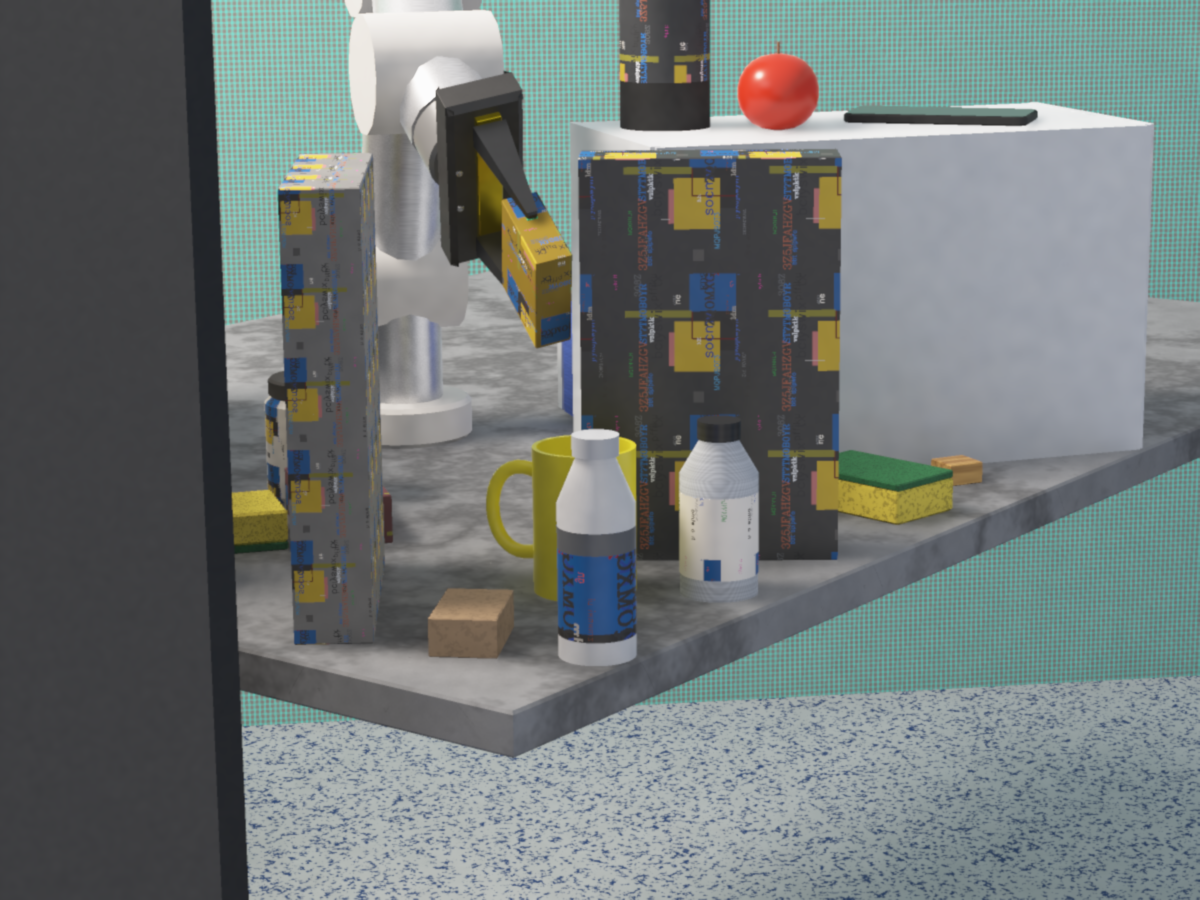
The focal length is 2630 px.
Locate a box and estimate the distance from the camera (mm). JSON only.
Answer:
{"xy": [716, 327], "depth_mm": 1876}

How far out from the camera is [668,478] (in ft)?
6.238

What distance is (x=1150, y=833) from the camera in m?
3.818

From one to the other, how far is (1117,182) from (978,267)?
14.2cm

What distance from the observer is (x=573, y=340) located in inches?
90.54

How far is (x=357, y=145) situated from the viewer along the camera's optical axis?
414.8 cm

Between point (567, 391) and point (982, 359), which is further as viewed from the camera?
point (567, 391)

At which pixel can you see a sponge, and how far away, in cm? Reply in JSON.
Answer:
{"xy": [891, 488], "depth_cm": 200.5}

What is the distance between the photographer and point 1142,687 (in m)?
4.482

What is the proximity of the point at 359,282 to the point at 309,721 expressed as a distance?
2.751 m

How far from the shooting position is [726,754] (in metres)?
4.170

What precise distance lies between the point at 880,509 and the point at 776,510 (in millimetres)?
142

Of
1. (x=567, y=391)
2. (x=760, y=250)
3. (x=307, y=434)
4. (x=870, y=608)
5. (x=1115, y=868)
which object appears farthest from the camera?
(x=870, y=608)

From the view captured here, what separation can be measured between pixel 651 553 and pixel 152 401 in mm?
638

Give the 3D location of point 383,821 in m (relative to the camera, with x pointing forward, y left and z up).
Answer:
(3.896, 0.321, -0.550)

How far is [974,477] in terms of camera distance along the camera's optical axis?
2.137m

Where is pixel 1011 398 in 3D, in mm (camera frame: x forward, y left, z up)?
(2206, -345, 43)

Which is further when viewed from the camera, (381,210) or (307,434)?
(381,210)

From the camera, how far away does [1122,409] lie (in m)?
2.242
